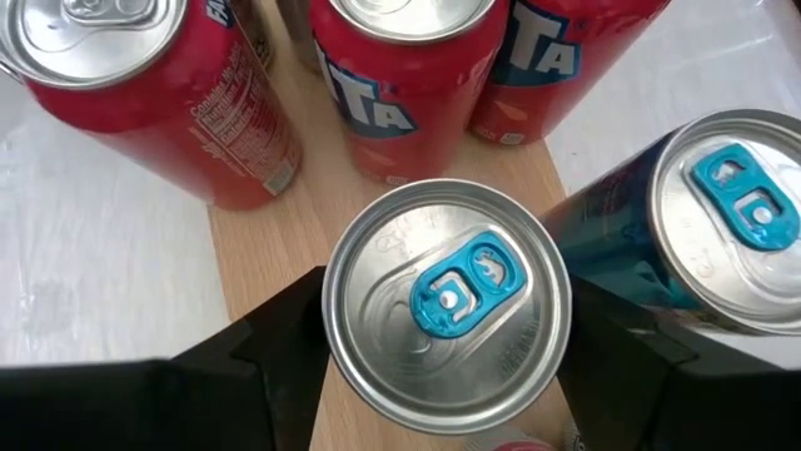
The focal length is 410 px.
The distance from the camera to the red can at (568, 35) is one hundred thirty-three millimetres.
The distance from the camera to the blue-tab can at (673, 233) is eighty-five millimetres.
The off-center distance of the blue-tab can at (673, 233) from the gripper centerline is forty-eight millimetres to the right.
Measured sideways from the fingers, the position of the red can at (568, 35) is forty-six millimetres to the right.
